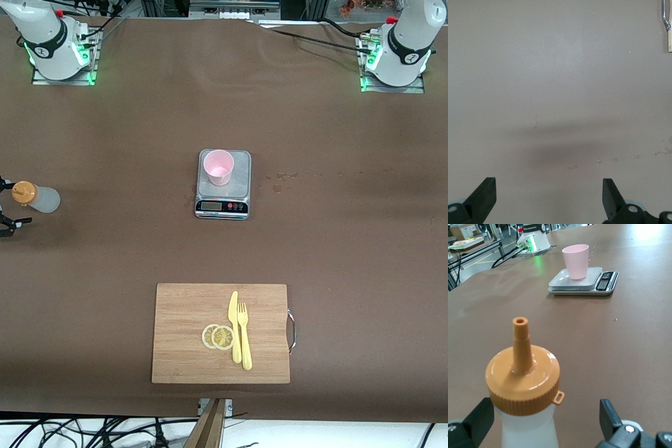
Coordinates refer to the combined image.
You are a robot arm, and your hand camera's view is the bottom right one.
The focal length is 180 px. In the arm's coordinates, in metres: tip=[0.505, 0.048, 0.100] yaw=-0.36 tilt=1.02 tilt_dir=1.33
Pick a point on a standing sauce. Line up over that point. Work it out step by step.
Standing sauce: at (524, 387)
Where the gripper would land: (548, 402)
Offset right in the image ≈ -0.002 m
Offset up in the image ≈ -0.019 m (measured in the arm's xy plane; from this camera angle, the point appears above the landing spot)
Image right, in the arm's axes = (cos(yaw), sin(yaw)) = (cos(-0.36), sin(-0.36)) = (0.936, -0.352)
Image up, in the arm's axes = (-sin(yaw), cos(yaw)) = (0.352, 0.936)
Move = offset right × image right + offset up × image up = -0.002 × (0.936, -0.352) + (-0.019) × (0.352, 0.936) = (-0.009, -0.017) m
Target = tip + move = (0.505, 0.048) + (-0.009, -0.017) = (0.496, 0.031) m
Distance to move = √((-0.009)² + (-0.017)²) = 0.019 m
Lined up before moving (within 0.02 m)? 0.019 < 0.02, so yes
